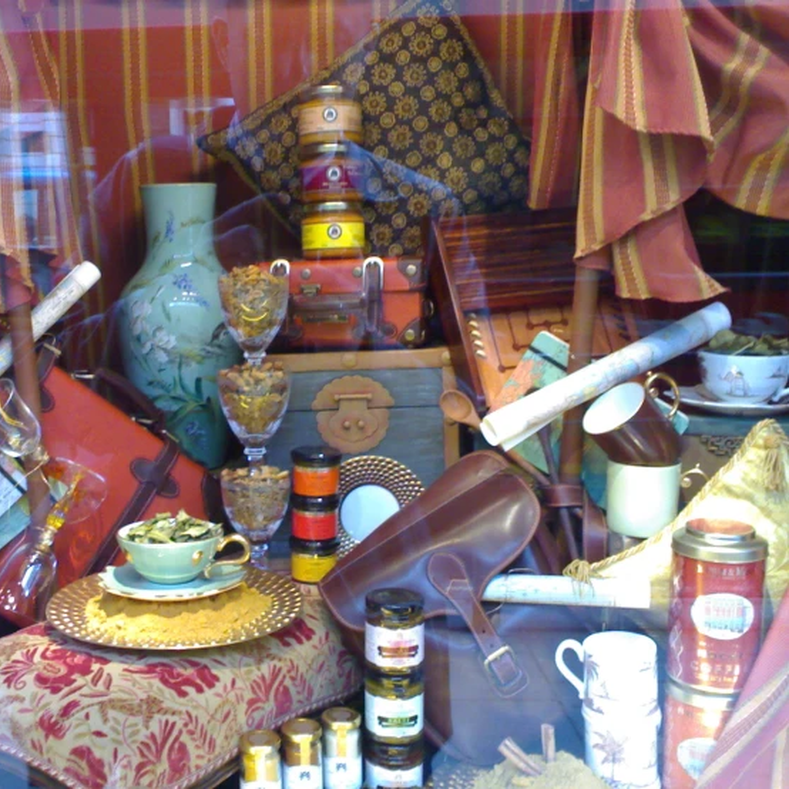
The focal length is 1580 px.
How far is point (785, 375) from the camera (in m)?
1.876
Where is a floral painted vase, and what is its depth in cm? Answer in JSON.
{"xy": [180, 318], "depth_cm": 215.2}
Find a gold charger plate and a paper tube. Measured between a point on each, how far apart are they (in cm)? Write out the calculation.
Gold charger plate: pixel (164, 618), depth ≈ 178.8 cm
Paper tube: pixel (601, 378), depth ≈ 188.5 cm
Gap across the image ≈ 58.4 cm
Depth gap = 188.5 - 178.8 = 9.7 cm
Total distance = √(gap across the image² + depth gap²) = √(58.4² + 9.7²) = 59.2 cm
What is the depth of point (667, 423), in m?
1.850
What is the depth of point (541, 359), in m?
1.989
